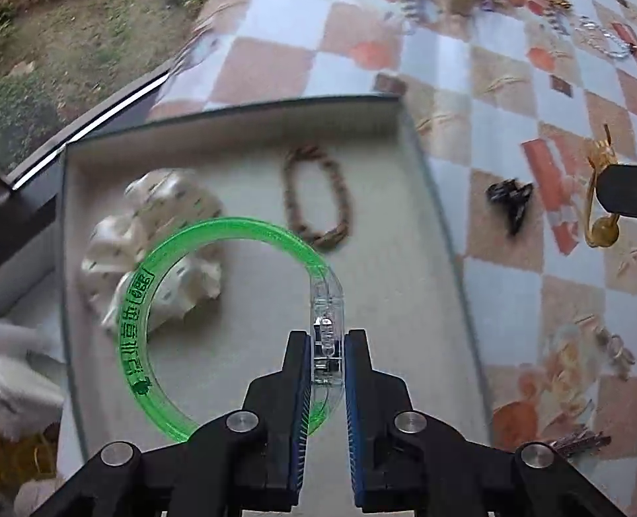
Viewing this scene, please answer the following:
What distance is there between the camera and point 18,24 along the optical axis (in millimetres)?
1283

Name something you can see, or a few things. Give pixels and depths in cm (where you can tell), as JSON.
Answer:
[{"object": "tray", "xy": [411, 144], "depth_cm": 23.3}, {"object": "worktop", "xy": [556, 104], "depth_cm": 29.7}, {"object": "green bangle", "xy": [219, 315]}]

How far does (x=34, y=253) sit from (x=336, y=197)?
0.722 m

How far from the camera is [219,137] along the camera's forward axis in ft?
0.775

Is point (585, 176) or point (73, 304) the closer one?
point (73, 304)

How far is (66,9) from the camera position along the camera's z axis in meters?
1.299

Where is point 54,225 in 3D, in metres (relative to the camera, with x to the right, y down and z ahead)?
(-0.512, -0.058, 0.669)

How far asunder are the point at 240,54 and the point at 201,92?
0.044 meters

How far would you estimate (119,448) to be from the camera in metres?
0.069

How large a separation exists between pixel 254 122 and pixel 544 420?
0.884 feet

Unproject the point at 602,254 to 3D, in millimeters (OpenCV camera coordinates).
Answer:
(223, 0, 264)

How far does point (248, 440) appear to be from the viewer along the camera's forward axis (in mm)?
76

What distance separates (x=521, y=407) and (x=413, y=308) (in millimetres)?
102

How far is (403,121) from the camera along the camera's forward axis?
0.236 metres

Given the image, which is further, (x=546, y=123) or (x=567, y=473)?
(x=546, y=123)

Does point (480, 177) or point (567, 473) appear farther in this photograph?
point (480, 177)

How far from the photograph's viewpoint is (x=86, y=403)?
0.181 m

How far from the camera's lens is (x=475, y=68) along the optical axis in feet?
0.972
